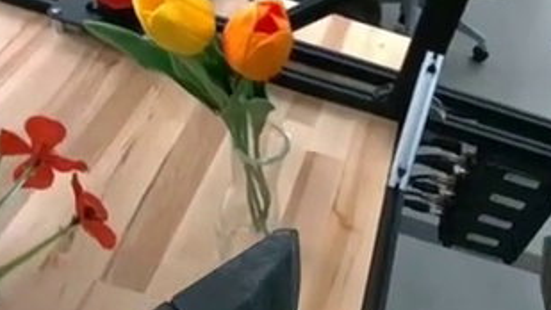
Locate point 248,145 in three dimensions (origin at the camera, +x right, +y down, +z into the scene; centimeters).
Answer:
(-1.7, -0.7, 42.8)

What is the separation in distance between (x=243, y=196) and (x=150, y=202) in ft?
0.365

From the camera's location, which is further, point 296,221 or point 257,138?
point 296,221

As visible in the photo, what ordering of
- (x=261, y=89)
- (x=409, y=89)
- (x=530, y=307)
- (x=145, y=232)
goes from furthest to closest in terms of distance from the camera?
(x=530, y=307) → (x=409, y=89) → (x=145, y=232) → (x=261, y=89)

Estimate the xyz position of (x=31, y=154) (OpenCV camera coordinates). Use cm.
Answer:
(-10.2, 0.0, 26.8)

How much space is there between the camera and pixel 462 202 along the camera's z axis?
74.7 cm

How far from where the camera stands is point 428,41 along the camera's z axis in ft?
1.975

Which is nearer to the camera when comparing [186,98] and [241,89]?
[241,89]

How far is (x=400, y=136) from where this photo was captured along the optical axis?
68.2cm

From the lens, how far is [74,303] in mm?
499

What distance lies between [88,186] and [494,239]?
52.5 centimetres

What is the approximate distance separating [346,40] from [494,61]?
184.6 cm

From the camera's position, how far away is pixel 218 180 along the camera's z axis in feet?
1.979

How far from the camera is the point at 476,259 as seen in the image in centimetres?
167.4

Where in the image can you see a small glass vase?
(254, 177)

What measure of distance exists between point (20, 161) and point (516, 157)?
57.0 cm

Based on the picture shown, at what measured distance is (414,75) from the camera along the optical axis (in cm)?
63.8

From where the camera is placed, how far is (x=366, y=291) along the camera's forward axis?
0.535 metres
